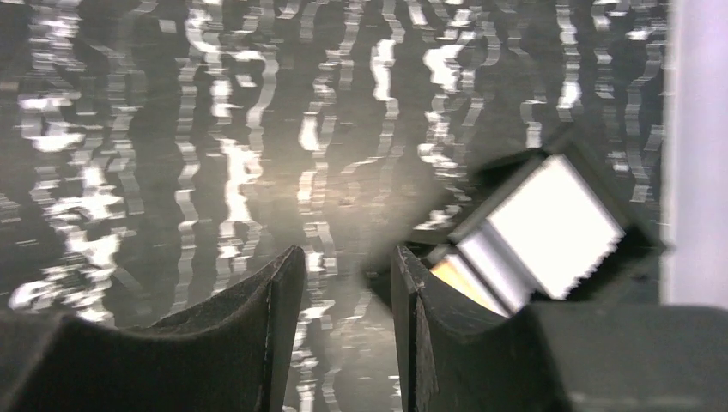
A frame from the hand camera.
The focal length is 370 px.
From where the picture was taken, point x=516, y=162 is about 27 cm away.
Along the camera's viewing axis, point x=381, y=93 is 31 cm out.
The Euclidean distance from point x=465, y=75 to point x=516, y=162 measures 10 cm.
